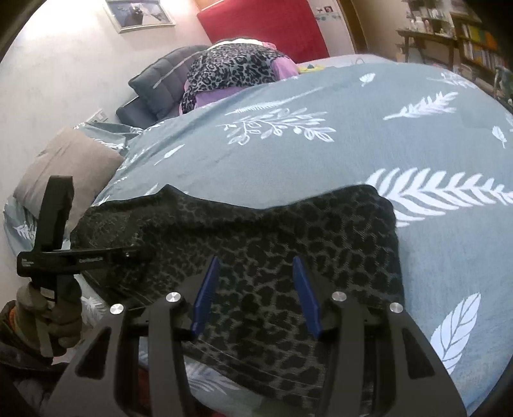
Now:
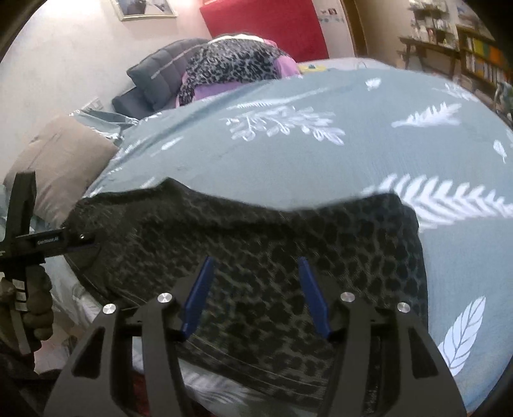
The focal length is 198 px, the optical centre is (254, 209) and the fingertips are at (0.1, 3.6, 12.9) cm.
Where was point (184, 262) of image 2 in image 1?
[176, 260]
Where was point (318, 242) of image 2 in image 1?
[288, 237]
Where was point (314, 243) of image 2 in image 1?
[285, 238]
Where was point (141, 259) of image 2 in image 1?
[142, 260]
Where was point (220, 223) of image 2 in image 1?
[205, 224]
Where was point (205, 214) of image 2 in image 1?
[197, 216]
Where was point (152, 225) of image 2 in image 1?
[151, 229]
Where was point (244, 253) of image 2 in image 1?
[225, 250]
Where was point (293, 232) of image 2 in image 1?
[267, 228]
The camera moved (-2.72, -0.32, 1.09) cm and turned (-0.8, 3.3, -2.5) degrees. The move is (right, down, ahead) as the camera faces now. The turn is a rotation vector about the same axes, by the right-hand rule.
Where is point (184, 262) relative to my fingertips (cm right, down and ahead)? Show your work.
Match in image 1: (176, 260)
Lens distortion: too large to triangulate
Depth by eye ≈ 18.0 cm
Right of the camera ≈ -6.9 cm
Down from the camera ≈ 5.2 cm
Offset = (right, down, depth) - fingertips = (-6.9, 5.2, 18.0) - (0.1, 3.6, 12.9) = (-7.0, 1.6, 5.1) cm
Between the fingers? no
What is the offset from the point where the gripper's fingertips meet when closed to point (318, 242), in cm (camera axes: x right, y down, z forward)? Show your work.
Match in image 1: (288, 237)
Lens distortion: small
With the camera's turn undone = (288, 237) rotated by (0.8, -3.3, 2.5) degrees = (275, 235)
Shift in x = 275 - 318 = -43 px
Pixels from centre = 275 - 254 = 21 px
Depth = (focal length * move right - pixels from centre * move ahead) / shift = (198 * (-2.72) - 21 * 1.09) / (-43) = (-538.56 - 22.89) / (-43) = -561.45 / (-43) = 13.1 cm
Right of the camera ≈ 4.4 cm
Down from the camera ≈ 2.3 cm
Offset = (right, down, depth) - fingertips = (4.4, 2.3, 13.1) - (0.1, 3.6, 12.9) = (4.3, -1.3, 0.2) cm
Between the fingers? maybe
